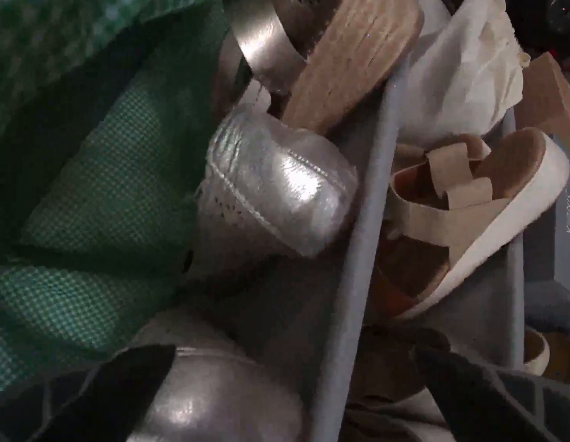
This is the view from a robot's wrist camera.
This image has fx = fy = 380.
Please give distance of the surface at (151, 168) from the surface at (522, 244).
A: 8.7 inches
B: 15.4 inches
B: 15.4 inches
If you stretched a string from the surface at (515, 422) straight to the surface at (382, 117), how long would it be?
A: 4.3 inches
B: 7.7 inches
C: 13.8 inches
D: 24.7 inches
B: 7.7 inches
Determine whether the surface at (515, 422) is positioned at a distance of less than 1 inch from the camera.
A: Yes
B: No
B: No
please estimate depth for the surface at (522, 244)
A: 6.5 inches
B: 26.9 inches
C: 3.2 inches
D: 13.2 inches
D: 13.2 inches
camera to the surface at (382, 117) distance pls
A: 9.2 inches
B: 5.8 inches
A: 9.2 inches
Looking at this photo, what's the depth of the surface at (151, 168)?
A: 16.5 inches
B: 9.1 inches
A: 16.5 inches
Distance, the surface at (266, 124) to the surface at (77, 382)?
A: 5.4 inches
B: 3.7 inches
A: 5.4 inches
